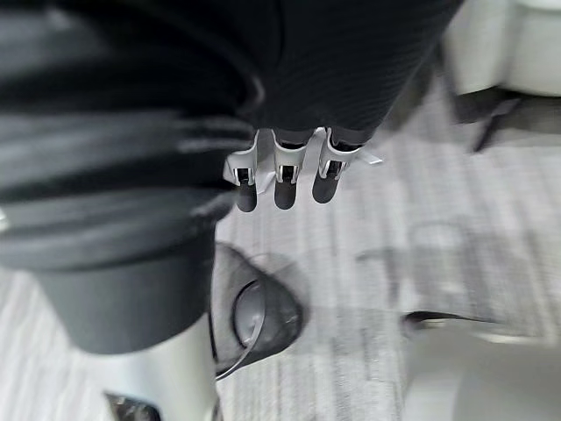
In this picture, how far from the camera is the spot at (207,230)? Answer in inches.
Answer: 2.4 inches
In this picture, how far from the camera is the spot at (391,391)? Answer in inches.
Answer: 18.7 inches
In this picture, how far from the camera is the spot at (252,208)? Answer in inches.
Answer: 7.0 inches
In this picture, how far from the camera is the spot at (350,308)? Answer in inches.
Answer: 21.4 inches
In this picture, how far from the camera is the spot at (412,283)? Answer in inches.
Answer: 20.3 inches
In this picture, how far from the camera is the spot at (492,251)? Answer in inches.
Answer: 19.1 inches
